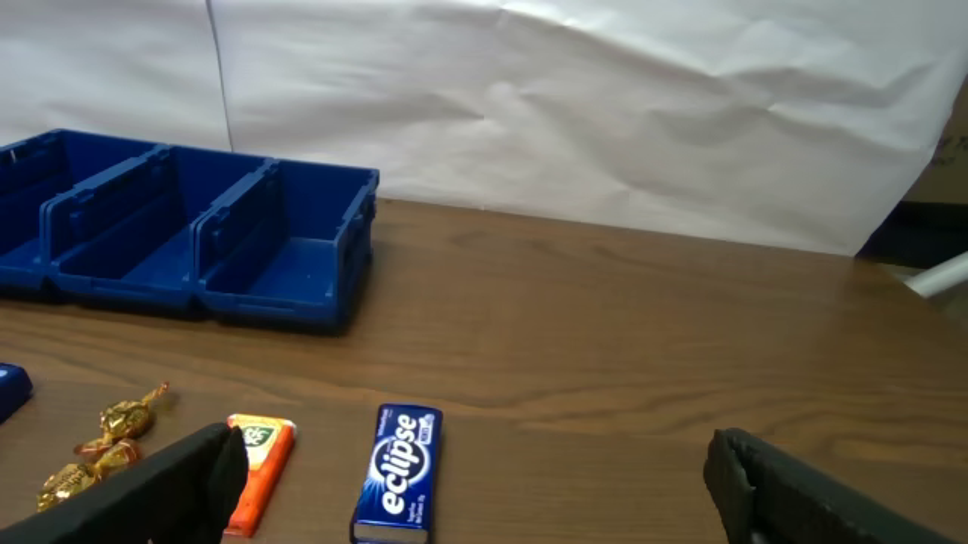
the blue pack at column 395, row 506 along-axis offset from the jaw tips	86 millimetres
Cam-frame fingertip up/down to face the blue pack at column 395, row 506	Down
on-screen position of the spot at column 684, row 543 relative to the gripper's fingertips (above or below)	Below
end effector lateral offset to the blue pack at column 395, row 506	44 millimetres left
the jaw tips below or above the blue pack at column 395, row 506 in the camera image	Above
